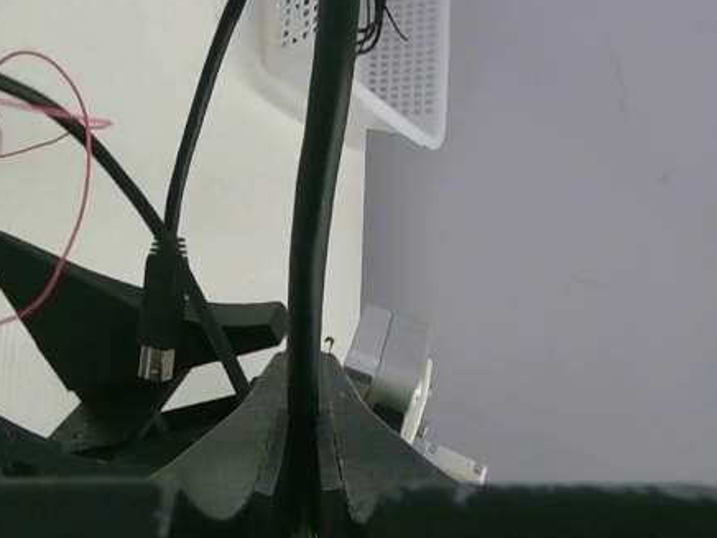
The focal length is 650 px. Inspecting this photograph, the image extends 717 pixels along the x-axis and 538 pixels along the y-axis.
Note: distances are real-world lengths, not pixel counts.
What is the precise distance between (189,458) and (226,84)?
1.805ft

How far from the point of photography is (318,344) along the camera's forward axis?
10.8 centimetres

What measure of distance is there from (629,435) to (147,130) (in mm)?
591

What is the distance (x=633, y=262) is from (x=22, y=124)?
24.78 inches

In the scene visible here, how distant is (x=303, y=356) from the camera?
10.7 cm

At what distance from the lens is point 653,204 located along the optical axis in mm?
740

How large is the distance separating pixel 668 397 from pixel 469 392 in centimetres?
22.0

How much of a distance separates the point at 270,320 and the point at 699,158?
63.4cm

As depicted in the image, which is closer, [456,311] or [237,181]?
[237,181]

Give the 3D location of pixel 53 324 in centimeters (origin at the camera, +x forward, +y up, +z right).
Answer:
(25.3, -2.3, -12.4)

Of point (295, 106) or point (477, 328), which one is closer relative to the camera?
point (295, 106)

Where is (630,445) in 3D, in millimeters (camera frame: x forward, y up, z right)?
(721, -194, 298)

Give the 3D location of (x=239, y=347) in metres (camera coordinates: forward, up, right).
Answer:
(0.247, -0.031, -0.046)

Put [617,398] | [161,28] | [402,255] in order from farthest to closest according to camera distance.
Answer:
[402,255] > [617,398] > [161,28]

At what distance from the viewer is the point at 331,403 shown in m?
0.109

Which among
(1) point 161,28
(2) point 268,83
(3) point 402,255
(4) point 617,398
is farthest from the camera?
(3) point 402,255

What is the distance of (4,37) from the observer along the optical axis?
0.395m

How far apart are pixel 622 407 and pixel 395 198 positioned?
0.381 m

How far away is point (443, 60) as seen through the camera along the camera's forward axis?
792mm

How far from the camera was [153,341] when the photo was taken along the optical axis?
235 mm

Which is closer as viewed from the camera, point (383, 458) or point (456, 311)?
point (383, 458)

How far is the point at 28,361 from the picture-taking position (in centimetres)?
40.2

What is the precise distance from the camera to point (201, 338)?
0.242m
